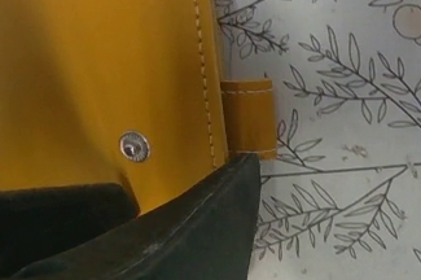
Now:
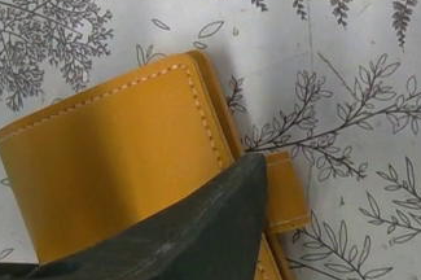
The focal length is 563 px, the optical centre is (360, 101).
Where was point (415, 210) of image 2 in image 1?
[340, 79]
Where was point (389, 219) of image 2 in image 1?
[314, 90]
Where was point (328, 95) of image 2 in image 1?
out of view
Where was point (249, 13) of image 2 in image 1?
out of view
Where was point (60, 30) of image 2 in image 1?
out of view
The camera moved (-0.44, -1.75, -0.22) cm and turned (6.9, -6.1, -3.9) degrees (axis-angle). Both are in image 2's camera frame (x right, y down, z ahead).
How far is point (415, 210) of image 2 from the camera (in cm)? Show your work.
In image 1: (340, 79)
Lens distortion: small
With the camera's turn undone = (340, 79) rotated by (-6.9, 6.1, 3.9) degrees = (399, 148)
Shift in y = 148 - 210 = -62 px
Pixels from centre = 148 - 101 = 47 px
Depth = (focal length * move down - pixels from centre * move ahead) / shift = (563 * (-1.75) - 47 * (-0.22)) / (-62) = (-985.25 - (-10.34)) / (-62) = -974.91 / (-62) = 15.7 cm
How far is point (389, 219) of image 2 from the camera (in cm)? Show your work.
In image 1: (314, 90)
Lens distortion: small
With the camera's turn undone = (314, 90) rotated by (-6.9, 6.1, 3.9) degrees = (373, 157)
Shift in y = 157 - 219 = -62 px
Pixels from centre = 157 - 101 = 56 px
Depth = (focal length * move down - pixels from centre * move ahead) / shift = (563 * (-1.75) - 56 * (-0.22)) / (-62) = (-985.25 - (-12.32)) / (-62) = -972.93 / (-62) = 15.7 cm
